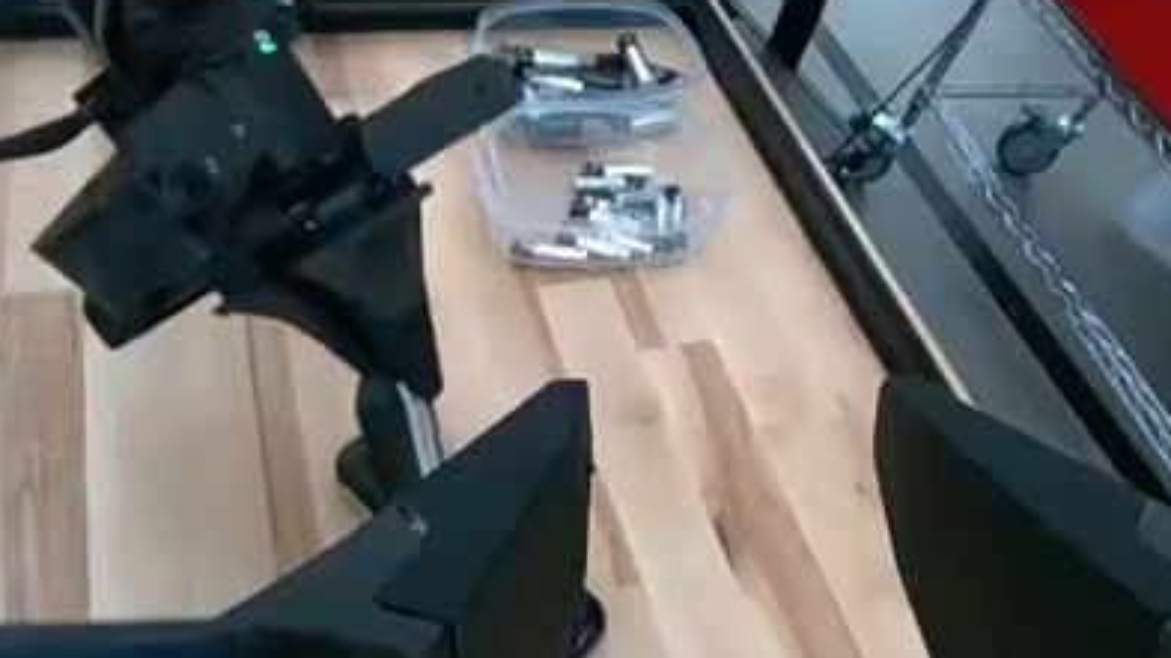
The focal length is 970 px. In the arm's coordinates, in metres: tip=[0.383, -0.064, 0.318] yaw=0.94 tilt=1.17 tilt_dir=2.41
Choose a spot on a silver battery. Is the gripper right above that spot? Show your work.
Silver battery: pixel (424, 433)
Going straight down, the gripper lands: below the picture
Gap right in the picture ≈ -0.044 m
Gap up in the picture ≈ 0.140 m
Picture right, in the arm's axes = (cos(yaw), sin(yaw)) = (cos(0.94), sin(0.94)) = (0.590, 0.808)
Picture up, in the arm's axes = (-sin(yaw), cos(yaw)) = (-0.808, 0.590)
Move = gap right × picture right + gap up × picture up = -0.044 × (0.590, 0.808) + 0.140 × (-0.808, 0.590) = (-0.139, 0.047) m
Goal = tip + move = (0.383, -0.064) + (-0.139, 0.047) = (0.244, -0.017) m
Length of the move = √((-0.139)² + 0.047²) = 0.147 m
Lined up (within 0.02 m)? 0.147 ≥ 0.02, so no
